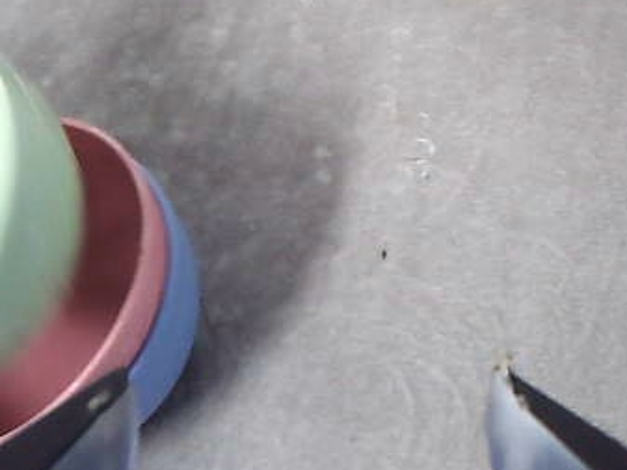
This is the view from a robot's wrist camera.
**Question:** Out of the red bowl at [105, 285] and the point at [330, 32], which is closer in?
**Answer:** the red bowl at [105, 285]

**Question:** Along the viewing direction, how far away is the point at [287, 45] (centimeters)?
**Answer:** around 44.9 cm

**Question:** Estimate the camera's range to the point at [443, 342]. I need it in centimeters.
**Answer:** around 35.0 cm

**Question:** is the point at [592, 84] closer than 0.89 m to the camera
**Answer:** yep

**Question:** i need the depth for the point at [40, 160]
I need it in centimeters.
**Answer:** around 25.6 cm

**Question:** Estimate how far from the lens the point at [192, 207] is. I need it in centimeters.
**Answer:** around 42.5 cm

